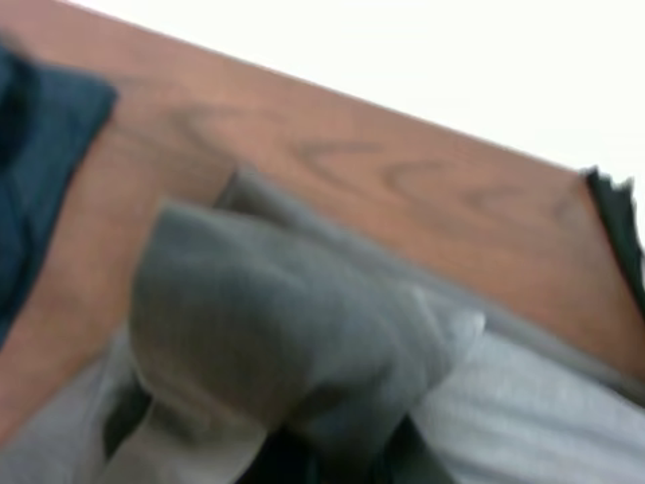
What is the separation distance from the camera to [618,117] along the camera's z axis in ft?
1.67

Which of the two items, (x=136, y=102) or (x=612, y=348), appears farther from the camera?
(x=612, y=348)

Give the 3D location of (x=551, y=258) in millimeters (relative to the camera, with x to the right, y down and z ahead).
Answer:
(262, 19, 485)

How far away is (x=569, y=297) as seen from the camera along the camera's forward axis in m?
0.47

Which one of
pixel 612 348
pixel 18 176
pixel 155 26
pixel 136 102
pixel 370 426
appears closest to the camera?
pixel 370 426

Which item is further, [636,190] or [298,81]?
[636,190]

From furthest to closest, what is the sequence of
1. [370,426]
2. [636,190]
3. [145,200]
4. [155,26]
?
1. [636,190]
2. [155,26]
3. [145,200]
4. [370,426]

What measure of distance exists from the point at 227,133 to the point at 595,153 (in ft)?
1.59

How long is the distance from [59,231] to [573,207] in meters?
0.56

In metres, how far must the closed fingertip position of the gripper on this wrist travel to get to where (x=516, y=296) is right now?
0.40

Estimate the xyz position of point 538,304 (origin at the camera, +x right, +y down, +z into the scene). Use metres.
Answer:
(0.226, 0.066, 0.445)

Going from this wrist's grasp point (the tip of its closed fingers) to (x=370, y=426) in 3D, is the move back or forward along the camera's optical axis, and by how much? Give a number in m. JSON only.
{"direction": "back", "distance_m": 0.025}

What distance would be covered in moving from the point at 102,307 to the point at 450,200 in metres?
0.34

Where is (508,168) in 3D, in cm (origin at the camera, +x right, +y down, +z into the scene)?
(23.1, -9.1, 52.9)

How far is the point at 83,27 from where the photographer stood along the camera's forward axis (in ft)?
1.25

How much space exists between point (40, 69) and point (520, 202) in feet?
1.59

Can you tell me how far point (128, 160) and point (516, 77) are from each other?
15.57 inches

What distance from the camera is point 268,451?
0.06 m

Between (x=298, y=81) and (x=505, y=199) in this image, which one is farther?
(x=505, y=199)

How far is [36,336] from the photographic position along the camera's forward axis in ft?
0.88

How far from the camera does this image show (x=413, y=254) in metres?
0.41

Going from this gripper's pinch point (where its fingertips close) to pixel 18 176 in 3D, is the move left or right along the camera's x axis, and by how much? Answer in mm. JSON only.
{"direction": "left", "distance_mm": 190}

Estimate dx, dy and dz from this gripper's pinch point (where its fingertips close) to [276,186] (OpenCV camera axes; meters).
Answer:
(-0.044, -0.082, 0.287)

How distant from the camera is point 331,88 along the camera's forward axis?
0.47 m

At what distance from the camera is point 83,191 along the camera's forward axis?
319 mm

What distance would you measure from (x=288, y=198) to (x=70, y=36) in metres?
0.23

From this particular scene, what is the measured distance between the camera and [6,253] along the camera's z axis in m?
0.25
